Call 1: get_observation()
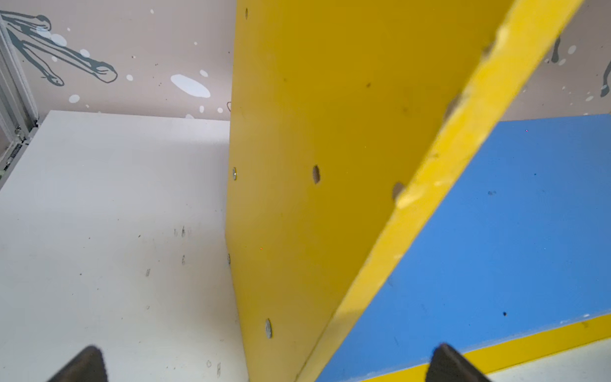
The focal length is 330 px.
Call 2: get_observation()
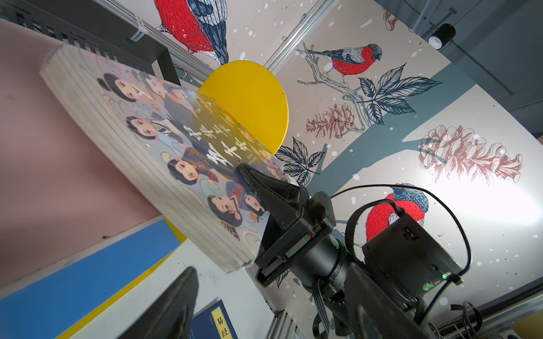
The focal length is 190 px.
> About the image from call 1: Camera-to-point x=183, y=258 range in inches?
From the lens, point x=183, y=258 is about 15.0 inches away.
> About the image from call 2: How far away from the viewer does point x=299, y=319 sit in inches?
Measured from the camera, point x=299, y=319 is 30.2 inches away.
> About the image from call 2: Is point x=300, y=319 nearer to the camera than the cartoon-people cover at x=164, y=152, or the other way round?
From the camera's viewpoint, the closer of the cartoon-people cover at x=164, y=152 and point x=300, y=319 is the cartoon-people cover at x=164, y=152.
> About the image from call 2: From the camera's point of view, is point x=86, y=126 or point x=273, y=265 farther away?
In terms of distance to the camera, between point x=273, y=265 and point x=86, y=126 the larger belongs to point x=273, y=265.
